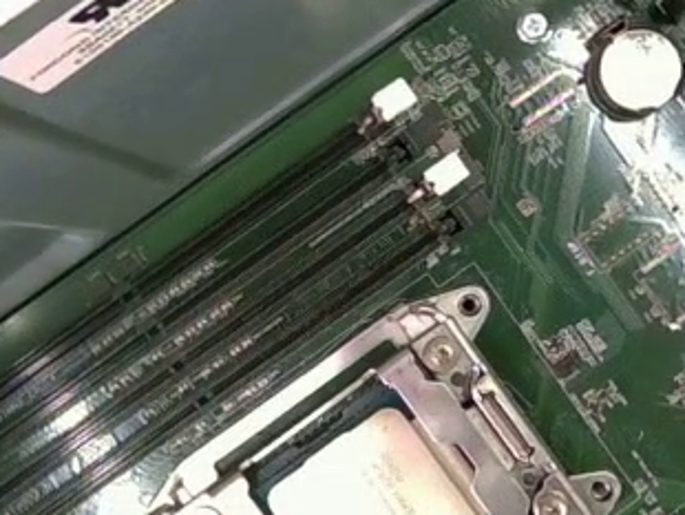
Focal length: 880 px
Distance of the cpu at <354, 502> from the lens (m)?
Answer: Depth: 0.206 m.
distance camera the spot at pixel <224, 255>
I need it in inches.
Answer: It's about 8.4 in away.
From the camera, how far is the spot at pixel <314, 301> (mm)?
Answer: It's about 213 mm away.
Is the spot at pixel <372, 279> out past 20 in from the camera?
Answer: No
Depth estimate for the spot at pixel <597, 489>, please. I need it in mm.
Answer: About 213 mm.
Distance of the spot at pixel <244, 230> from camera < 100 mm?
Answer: No
